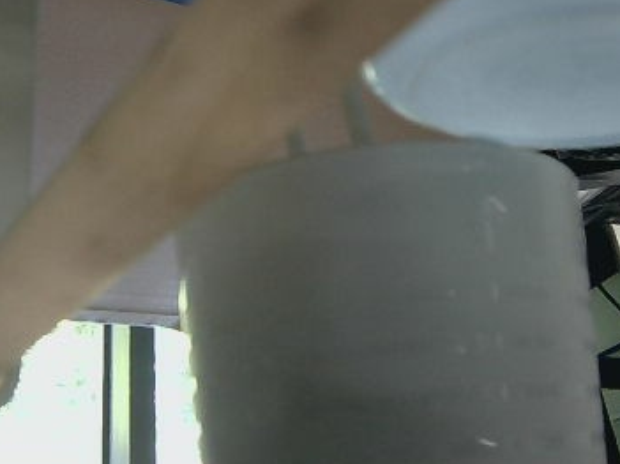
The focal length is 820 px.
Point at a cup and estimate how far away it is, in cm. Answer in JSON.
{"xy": [387, 297], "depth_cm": 10.3}
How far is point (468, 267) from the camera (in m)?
0.11
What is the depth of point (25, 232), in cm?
9.1
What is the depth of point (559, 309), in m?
0.11
